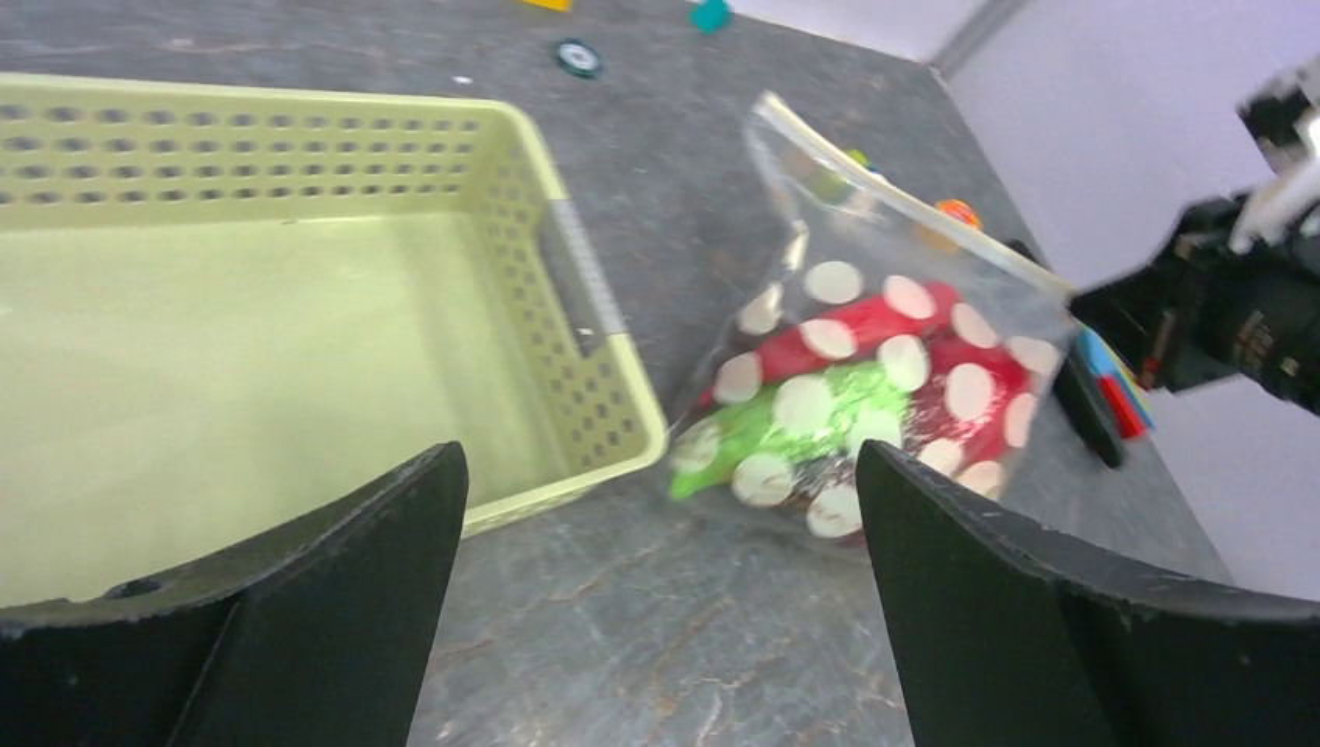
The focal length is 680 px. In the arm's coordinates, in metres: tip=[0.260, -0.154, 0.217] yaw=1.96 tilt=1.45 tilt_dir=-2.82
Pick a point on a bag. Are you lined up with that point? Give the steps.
Bag: at (872, 391)
Spot straight below the gripper: (461, 628)
Offset right in the image ≈ 0.161 m
Offset up in the image ≈ 0.105 m
Image right, in the arm's axes = (cos(yaw), sin(yaw)) = (cos(1.96), sin(1.96)) = (-0.379, 0.925)
Image up, in the arm's axes = (-sin(yaw), cos(yaw)) = (-0.925, -0.379)
Move = offset right · image right + offset up · image up = 0.161 · (-0.379, 0.925) + 0.105 · (-0.925, -0.379) = (-0.158, 0.109) m
Goal = tip + move = (0.260, -0.154) + (-0.158, 0.109) = (0.102, -0.045) m
Distance to move = √((-0.158)² + 0.109²) = 0.192 m
Lined up (within 0.02 m)? 0.192 ≥ 0.02, so no
